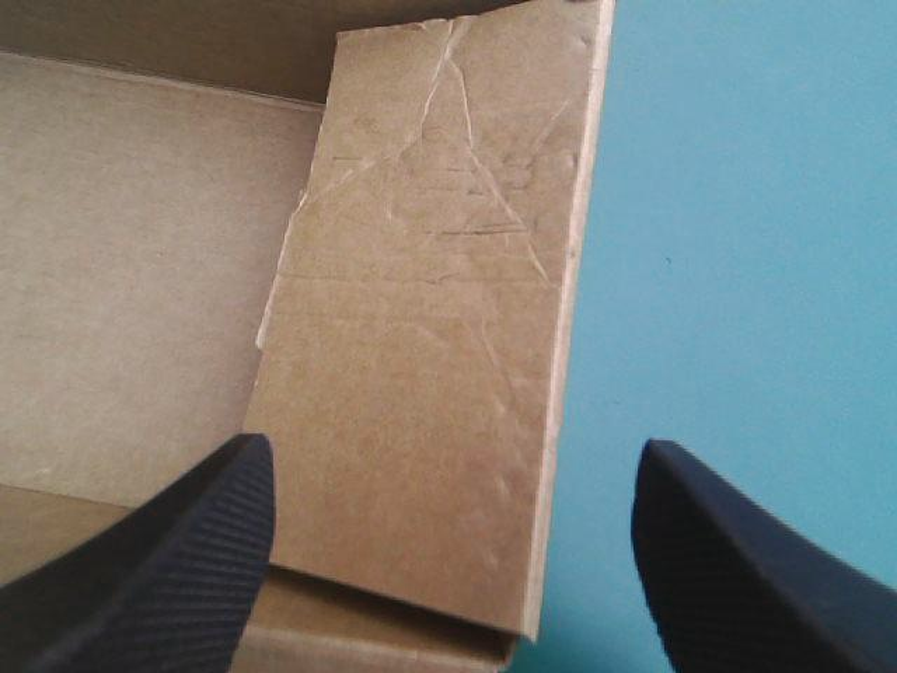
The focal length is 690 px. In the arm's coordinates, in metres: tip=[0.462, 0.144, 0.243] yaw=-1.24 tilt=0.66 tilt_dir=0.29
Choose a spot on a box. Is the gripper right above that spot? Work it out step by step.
Box: at (338, 279)
Spot straight below the gripper: (434, 503)
Offset right in the image ≈ -0.030 m
Offset up in the image ≈ 0.059 m
Image right, in the arm's axes = (cos(yaw), sin(yaw)) = (cos(-1.24), sin(-1.24)) = (0.325, -0.946)
Image up, in the arm's axes = (-sin(yaw), cos(yaw)) = (0.946, 0.325)
Move = offset right × image right + offset up × image up = -0.030 × (0.325, -0.946) + 0.059 × (0.946, 0.325) = (0.046, 0.048) m
Target = tip + move = (0.462, 0.144) + (0.046, 0.048) = (0.508, 0.192) m
Length of the move = √(0.046² + 0.048²) = 0.066 m
Lined up (within 0.02 m)? 0.066 ≥ 0.02, so no
